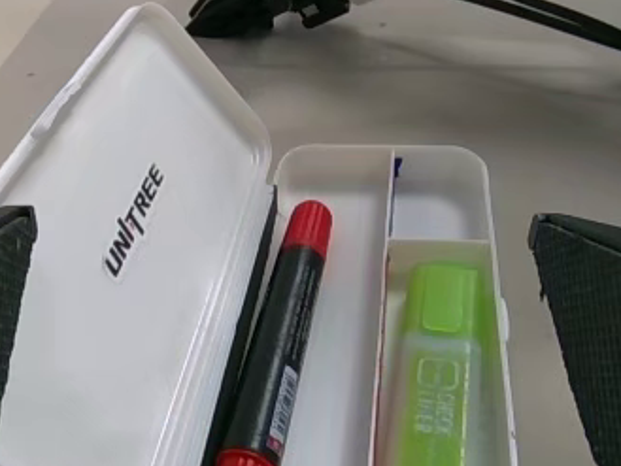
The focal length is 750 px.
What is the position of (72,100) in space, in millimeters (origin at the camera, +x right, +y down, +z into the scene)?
(-72, -40, 219)

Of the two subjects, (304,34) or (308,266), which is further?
(304,34)

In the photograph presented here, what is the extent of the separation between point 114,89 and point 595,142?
0.685ft

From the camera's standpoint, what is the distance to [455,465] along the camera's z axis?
0.213 meters

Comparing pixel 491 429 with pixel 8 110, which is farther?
pixel 8 110

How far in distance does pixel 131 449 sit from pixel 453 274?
0.403ft

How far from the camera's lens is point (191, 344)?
243 mm

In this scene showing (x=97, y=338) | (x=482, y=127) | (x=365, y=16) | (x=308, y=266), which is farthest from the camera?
(x=365, y=16)

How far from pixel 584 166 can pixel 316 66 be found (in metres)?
0.150

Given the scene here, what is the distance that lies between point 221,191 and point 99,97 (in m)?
0.068

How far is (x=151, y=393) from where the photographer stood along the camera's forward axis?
221mm

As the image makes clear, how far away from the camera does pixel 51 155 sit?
207mm

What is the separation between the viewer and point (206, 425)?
220 mm

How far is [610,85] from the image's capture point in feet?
1.194

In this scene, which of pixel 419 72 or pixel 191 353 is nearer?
pixel 191 353

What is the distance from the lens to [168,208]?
253 millimetres

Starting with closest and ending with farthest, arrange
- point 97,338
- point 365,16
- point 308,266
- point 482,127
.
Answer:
1. point 97,338
2. point 308,266
3. point 482,127
4. point 365,16

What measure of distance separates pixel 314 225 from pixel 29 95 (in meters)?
0.215

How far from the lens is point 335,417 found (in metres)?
0.234

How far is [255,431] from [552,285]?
127 mm

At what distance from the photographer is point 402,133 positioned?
350mm

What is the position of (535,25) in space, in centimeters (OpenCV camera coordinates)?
(12.3, -11.4, 41.6)

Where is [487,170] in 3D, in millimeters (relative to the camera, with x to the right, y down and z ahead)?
(69, -25, 301)
